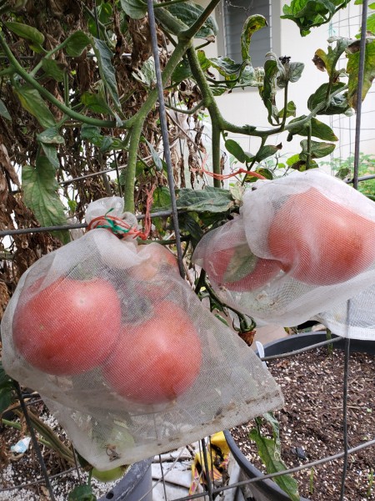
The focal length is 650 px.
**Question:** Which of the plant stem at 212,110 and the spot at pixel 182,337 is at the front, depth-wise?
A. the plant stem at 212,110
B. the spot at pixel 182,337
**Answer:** B. the spot at pixel 182,337

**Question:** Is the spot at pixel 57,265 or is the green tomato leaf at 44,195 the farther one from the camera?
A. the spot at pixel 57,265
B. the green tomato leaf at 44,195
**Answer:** B. the green tomato leaf at 44,195

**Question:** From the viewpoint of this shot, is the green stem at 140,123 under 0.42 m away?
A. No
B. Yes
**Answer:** A. No

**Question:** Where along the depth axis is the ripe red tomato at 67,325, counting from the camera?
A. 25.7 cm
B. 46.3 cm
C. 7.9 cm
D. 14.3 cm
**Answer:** B. 46.3 cm

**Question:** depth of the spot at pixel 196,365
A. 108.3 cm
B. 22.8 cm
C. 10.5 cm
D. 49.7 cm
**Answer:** D. 49.7 cm

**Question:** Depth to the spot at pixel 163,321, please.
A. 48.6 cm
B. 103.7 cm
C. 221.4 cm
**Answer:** A. 48.6 cm

